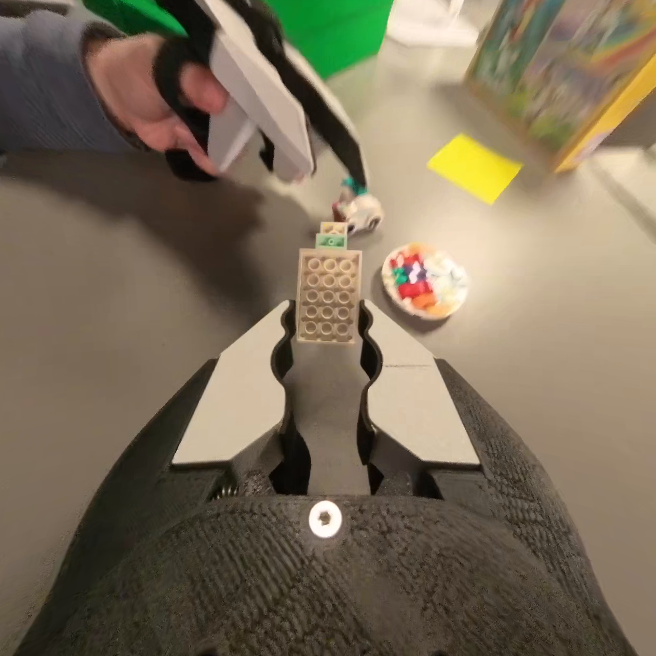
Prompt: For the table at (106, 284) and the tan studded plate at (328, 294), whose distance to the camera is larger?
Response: the table

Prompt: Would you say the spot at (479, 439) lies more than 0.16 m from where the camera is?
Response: no

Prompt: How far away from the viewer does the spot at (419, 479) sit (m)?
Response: roughly 0.064 m

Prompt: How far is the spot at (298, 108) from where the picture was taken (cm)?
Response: roughly 12.4 cm

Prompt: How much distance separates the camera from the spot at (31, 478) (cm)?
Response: roughly 12.6 cm

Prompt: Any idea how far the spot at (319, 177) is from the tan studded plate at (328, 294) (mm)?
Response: roughly 167 mm

